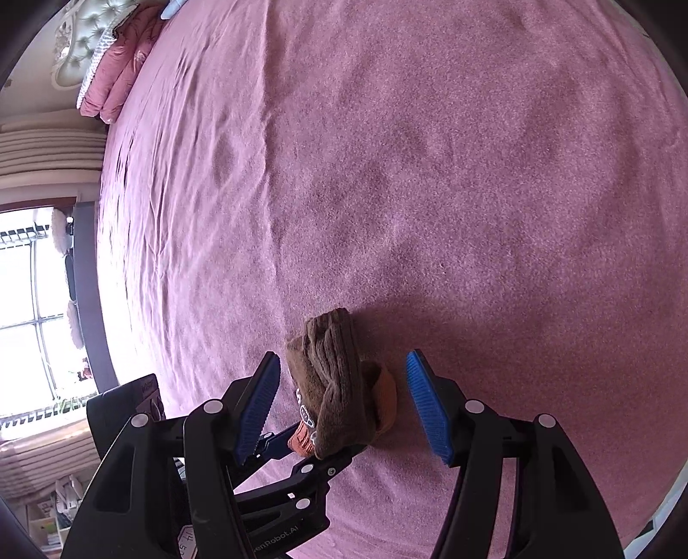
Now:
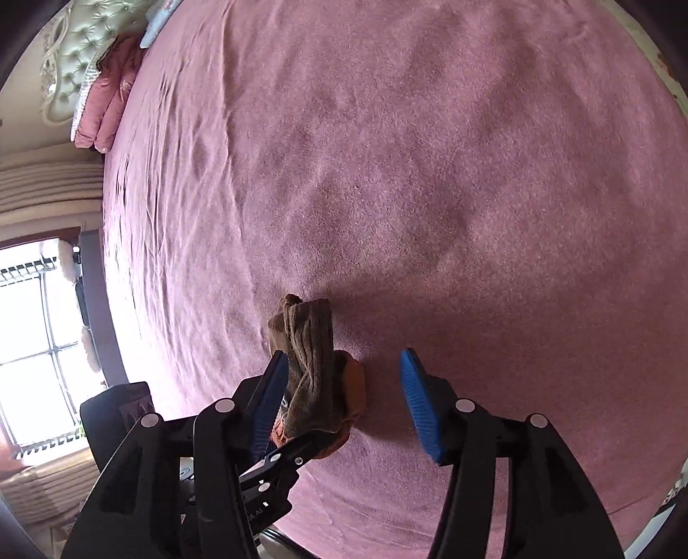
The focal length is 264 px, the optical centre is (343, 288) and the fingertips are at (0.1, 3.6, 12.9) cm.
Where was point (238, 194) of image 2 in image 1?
[276, 223]
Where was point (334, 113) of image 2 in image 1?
[423, 161]
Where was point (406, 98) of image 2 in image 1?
[515, 173]
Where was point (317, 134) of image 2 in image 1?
[396, 181]
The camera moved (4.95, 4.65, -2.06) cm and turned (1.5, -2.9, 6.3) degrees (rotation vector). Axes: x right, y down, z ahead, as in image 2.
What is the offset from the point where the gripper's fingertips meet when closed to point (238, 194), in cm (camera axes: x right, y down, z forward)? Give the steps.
Same point in image 1: (276, 223)
Lens distortion: too large to triangulate
Estimated depth ≈ 21.6 cm
Right of the camera ≈ -9.6 cm
Down from the camera ≈ -8.6 cm
From the fingertips = (right, down, depth) - fingertips = (-9.6, -8.6, 21.6) - (0.1, 3.6, 12.9) = (-9.7, -12.2, 8.7) cm
Between the fingers? no
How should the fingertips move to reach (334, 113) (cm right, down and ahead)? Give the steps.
Same point in image 1: (423, 161)
Lens distortion: too large to triangulate
Estimated depth ≈ 15.0 cm
Right of the camera ≈ -0.6 cm
Down from the camera ≈ -11.9 cm
From the fingertips = (right, down, depth) - fingertips = (-0.6, -11.9, 15.0) - (0.1, 3.6, 12.9) = (-0.7, -15.5, 2.1) cm
Between the fingers? no
